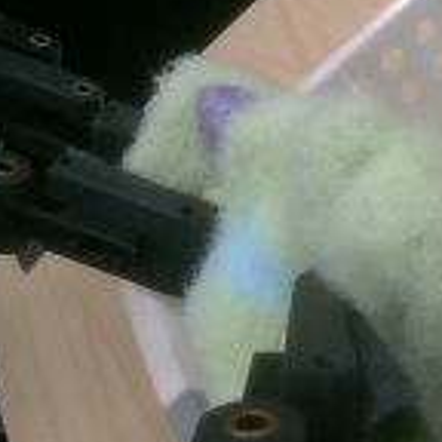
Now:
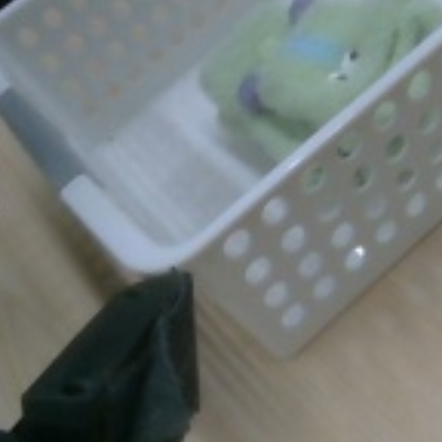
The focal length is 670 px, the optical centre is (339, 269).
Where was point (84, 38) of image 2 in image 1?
hidden
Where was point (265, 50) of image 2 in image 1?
out of view
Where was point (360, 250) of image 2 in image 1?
out of view
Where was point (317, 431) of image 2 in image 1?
out of view
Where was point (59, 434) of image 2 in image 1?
on the gripper
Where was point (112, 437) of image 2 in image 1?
on the gripper
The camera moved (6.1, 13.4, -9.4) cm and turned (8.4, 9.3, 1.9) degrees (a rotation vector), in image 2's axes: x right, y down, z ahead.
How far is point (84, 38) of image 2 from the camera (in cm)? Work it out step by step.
Same point in image 1: hidden, so can't triangulate
Estimated depth ≈ 33.4 cm
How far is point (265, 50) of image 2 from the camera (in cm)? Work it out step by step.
Same point in image 1: out of view, so can't triangulate
Estimated depth ≈ 29.4 cm
